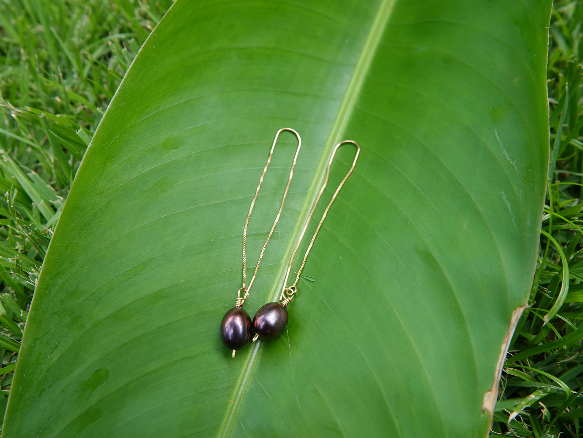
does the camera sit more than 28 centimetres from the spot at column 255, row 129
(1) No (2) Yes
1
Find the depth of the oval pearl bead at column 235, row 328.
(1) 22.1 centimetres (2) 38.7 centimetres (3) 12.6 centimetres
3
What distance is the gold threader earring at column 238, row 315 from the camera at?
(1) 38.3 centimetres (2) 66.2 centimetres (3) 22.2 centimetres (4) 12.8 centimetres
4
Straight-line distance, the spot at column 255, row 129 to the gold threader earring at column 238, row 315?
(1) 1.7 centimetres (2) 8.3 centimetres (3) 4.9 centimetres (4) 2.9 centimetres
3
